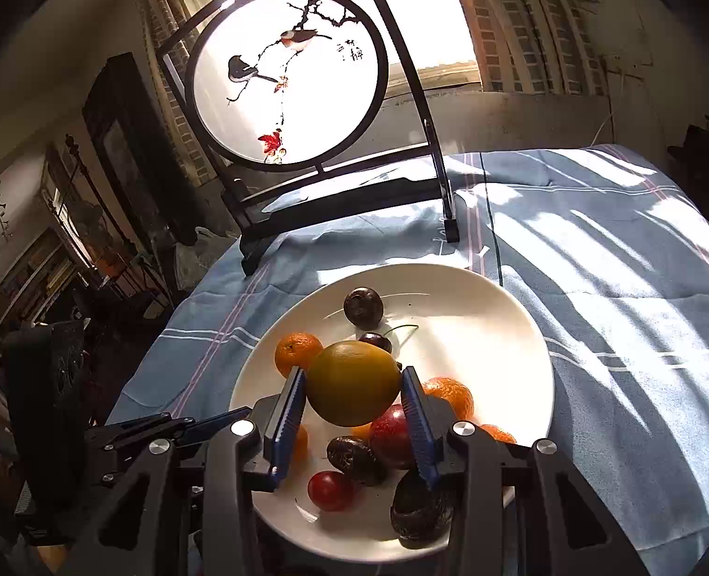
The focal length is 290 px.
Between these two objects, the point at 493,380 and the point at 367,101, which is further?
the point at 367,101

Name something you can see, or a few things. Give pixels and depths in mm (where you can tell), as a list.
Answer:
- large yellow-green fruit (354, 381): 108 mm
- plate (468, 339): 217 mm
- dark cable (496, 245)

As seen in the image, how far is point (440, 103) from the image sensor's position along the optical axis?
0.83 metres

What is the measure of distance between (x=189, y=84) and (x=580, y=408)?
1.934ft

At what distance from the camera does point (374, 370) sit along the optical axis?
0.11 meters

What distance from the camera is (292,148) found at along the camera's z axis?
38.4cm

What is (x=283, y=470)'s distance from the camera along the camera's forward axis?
7.1 cm

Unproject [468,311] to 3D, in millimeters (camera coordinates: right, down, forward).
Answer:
(98, 20, 232)

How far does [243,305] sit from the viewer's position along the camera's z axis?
39.5 centimetres

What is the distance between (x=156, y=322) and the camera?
1.95 m

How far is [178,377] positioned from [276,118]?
389 mm

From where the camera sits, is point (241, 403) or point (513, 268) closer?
point (241, 403)

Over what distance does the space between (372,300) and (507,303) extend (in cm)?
11.9

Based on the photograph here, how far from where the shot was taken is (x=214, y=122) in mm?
352

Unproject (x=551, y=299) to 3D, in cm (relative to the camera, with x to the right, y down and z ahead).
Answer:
(18.6, 0.8, 22.5)

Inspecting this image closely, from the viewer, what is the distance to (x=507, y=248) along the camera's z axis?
11.69 inches

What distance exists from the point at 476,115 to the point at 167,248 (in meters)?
1.76

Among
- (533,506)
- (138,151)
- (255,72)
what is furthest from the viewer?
(138,151)
